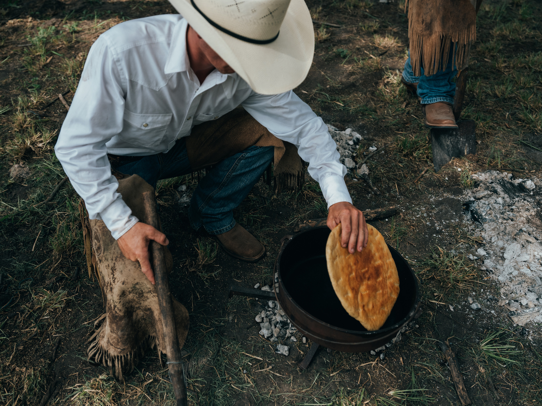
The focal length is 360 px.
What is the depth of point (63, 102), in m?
3.83
